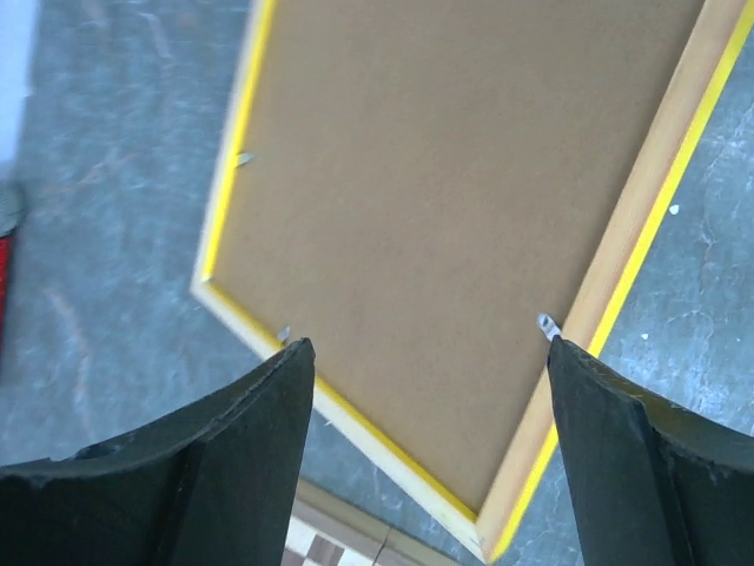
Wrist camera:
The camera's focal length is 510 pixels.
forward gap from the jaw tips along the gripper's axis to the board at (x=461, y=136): 175 mm
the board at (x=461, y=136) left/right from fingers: right 15 mm
